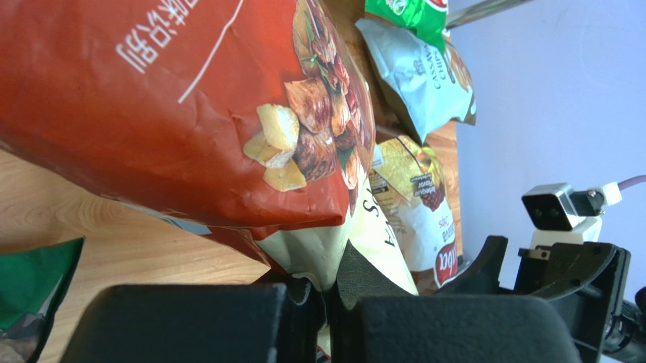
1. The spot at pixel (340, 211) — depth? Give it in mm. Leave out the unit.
86
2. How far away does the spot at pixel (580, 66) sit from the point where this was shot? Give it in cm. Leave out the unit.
63.4
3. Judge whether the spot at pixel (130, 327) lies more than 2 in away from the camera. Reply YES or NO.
NO
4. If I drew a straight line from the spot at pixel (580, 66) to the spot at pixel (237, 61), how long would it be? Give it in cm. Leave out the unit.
78.7
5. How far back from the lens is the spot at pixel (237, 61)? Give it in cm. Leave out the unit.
7.4
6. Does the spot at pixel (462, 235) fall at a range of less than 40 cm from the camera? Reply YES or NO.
NO
